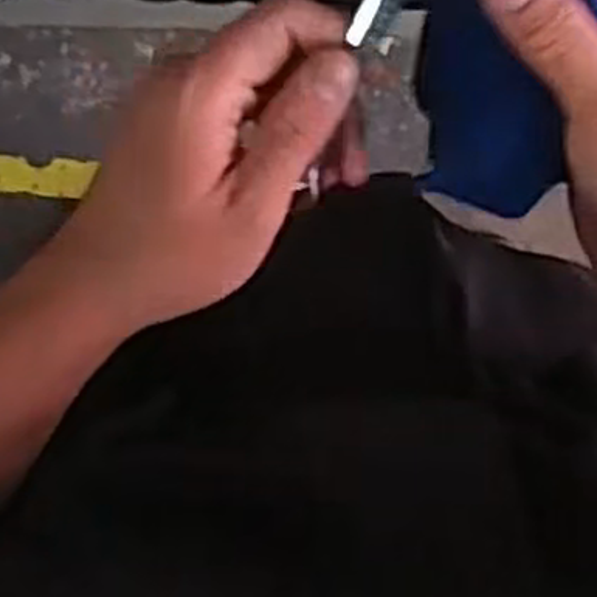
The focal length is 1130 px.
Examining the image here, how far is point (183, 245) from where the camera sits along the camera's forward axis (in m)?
0.375

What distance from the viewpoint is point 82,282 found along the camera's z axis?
0.382 metres

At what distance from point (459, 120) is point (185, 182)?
93 mm

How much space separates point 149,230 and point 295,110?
6.2 cm

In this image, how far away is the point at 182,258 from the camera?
0.376 meters

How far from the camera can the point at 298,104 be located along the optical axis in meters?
0.366

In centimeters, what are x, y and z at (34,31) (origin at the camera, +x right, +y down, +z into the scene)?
(-31.2, -31.8, 137.1)

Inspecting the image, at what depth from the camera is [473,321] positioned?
0.451 m

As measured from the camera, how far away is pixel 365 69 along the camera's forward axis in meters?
0.380

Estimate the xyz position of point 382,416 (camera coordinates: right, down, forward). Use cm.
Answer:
(2.8, 3.9, 37.9)

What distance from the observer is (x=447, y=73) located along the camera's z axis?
36.9cm

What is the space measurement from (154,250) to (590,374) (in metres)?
0.183

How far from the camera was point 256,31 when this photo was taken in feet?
1.200

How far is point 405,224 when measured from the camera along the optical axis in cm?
47.5

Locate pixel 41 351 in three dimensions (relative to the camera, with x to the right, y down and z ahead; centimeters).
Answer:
(-8.4, 1.7, 38.3)
